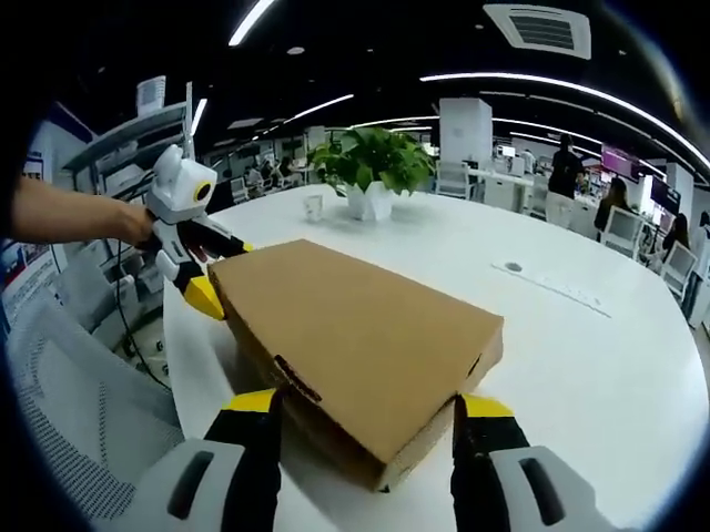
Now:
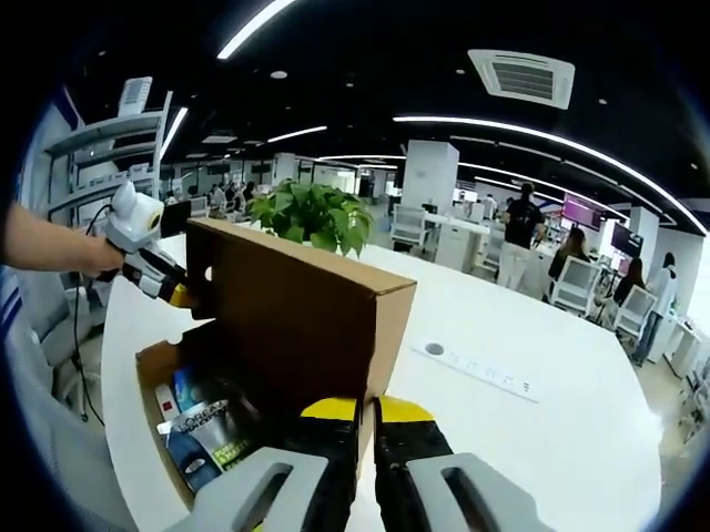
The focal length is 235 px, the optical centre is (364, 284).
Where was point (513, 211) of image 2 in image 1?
[555, 160]
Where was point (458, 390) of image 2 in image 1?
[544, 300]
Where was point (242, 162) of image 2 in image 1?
[272, 141]
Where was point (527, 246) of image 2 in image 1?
[571, 196]
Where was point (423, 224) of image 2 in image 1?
[467, 179]
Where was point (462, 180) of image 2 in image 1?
[497, 136]
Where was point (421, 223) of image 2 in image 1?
[465, 178]
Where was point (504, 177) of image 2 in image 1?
[540, 131]
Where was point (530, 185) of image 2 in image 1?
[568, 137]
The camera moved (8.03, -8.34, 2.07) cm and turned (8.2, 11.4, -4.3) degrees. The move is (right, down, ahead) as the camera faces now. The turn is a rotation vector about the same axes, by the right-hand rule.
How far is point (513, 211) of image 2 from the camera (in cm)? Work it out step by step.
In image 1: (555, 160)
Lens distortion: too large to triangulate
Depth ~ 215.3 cm
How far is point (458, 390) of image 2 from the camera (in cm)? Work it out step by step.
In image 1: (544, 300)
Lens distortion: too large to triangulate
Depth ~ 35.0 cm
